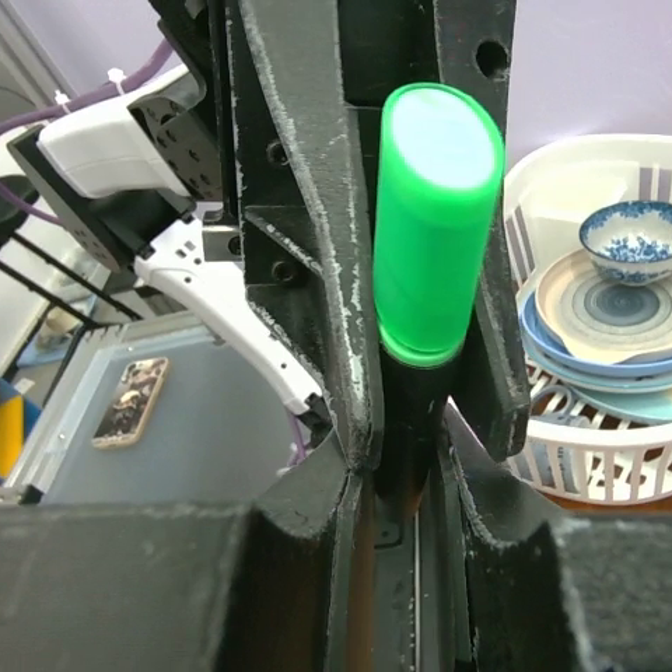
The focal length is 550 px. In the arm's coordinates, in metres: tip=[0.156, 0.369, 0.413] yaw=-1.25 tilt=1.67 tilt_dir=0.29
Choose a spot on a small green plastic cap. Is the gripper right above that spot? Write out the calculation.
Small green plastic cap: at (441, 140)
Where the gripper would land: (404, 410)
Gap right in the picture ~ 0.026 m
Gap up in the picture ~ -0.026 m (measured in the arm's xy plane; from this camera angle, the point appears above the landing spot)
Picture right, in the arm's axes = (cos(yaw), sin(yaw)) = (cos(-1.25), sin(-1.25)) = (0.315, -0.949)
Picture up, in the arm's axes = (-sin(yaw), cos(yaw)) = (0.949, 0.315)
Move = gap right * picture right + gap up * picture up = 0.026 * (0.315, -0.949) + (-0.026) * (0.949, 0.315) = (-0.016, -0.033) m
New position = tip + move = (0.156, 0.369) + (-0.016, -0.033) = (0.140, 0.336) m
Length of the move = sqrt((-0.016)**2 + (-0.033)**2) = 0.037 m
Lined up (within 0.02 m)? 0.037 >= 0.02, so no
